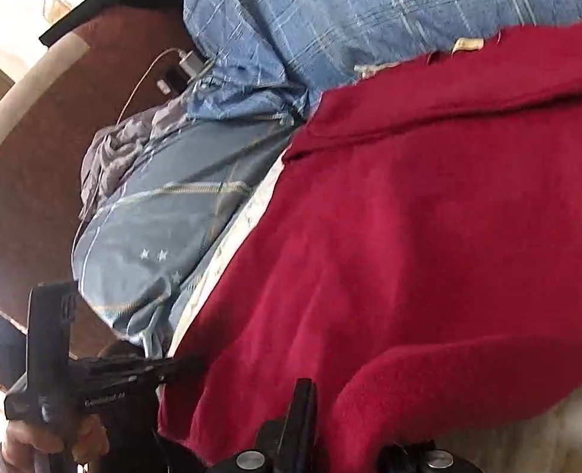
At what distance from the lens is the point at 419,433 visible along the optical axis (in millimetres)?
78

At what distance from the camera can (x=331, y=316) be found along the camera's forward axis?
0.724 ft

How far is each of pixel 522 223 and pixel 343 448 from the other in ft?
0.523

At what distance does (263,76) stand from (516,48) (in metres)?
0.423

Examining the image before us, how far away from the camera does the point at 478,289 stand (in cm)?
16.7

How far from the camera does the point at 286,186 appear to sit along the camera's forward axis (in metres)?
0.397

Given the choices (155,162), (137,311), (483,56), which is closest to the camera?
(483,56)

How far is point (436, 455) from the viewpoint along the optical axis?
69mm

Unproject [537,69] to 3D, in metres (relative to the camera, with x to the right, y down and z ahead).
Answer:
(0.184, -0.141, 0.220)

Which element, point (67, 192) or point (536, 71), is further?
point (67, 192)

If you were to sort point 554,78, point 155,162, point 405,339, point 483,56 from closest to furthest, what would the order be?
point 405,339 < point 554,78 < point 483,56 < point 155,162

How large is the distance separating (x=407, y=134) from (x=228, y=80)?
17.30 inches

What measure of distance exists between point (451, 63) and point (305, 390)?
0.365m

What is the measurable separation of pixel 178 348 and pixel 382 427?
27.9 cm

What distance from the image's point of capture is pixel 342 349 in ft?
0.656

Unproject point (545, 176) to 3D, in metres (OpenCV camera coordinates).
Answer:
(0.148, -0.042, 0.178)

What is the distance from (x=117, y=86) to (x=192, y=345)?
0.667 metres

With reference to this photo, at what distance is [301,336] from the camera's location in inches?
9.14

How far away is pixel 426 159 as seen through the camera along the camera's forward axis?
0.261 m

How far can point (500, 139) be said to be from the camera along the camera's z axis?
223 mm

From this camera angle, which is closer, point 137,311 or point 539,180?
point 539,180

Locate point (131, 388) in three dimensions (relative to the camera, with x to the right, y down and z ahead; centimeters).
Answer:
(-12.1, 10.6, 23.5)

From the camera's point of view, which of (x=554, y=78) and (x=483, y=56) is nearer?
(x=554, y=78)
